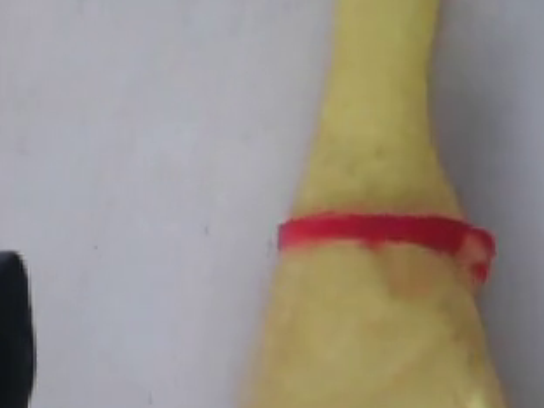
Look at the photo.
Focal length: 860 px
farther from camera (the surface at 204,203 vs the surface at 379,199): The surface at 204,203.
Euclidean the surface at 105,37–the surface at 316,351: 12.8cm.
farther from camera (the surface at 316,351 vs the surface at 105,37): The surface at 105,37.
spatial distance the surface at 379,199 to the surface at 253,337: 7.5cm.
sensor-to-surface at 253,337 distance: 24.4cm.
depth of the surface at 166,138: 25.1cm.
